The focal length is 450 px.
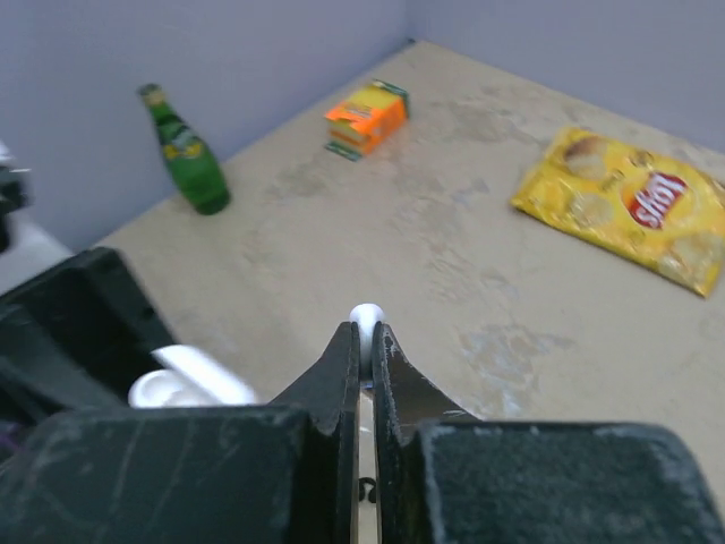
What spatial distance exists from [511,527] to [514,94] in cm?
78.6

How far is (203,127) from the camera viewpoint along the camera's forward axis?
27.53 inches

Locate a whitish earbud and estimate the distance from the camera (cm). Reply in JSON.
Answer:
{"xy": [364, 317], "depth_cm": 14.7}

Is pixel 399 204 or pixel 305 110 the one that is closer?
pixel 399 204

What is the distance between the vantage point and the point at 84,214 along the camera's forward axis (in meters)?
0.653

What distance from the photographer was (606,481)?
0.099ft

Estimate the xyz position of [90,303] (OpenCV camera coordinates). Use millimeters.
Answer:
(-152, 13, 238)

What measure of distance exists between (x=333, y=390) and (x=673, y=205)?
0.560m

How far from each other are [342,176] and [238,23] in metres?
0.273

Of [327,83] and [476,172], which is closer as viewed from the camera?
[476,172]

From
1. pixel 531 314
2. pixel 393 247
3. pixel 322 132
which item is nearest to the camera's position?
pixel 531 314

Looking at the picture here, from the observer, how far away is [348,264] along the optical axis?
560mm

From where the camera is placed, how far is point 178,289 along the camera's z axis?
1.895ft

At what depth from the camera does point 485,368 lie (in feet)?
1.493

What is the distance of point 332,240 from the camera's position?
23.15 inches

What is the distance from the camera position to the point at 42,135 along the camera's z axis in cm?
56.6

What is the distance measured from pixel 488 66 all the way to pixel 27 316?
2.553ft

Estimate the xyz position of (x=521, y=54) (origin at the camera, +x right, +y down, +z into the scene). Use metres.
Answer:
(0.245, -0.365, 0.721)
